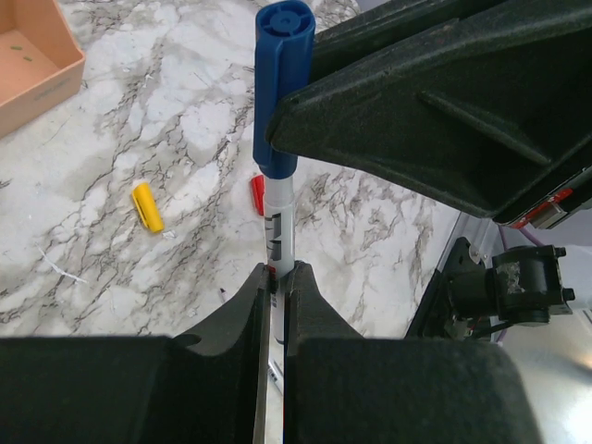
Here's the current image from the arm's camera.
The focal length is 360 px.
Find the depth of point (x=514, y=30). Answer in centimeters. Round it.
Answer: 8
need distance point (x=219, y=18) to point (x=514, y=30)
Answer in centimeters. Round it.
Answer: 40
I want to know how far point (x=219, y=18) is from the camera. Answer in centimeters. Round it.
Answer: 40
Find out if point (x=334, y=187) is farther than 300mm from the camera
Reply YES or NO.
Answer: YES.
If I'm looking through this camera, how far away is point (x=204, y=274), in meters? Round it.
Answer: 0.32
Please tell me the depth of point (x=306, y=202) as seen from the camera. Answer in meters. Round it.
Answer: 0.41
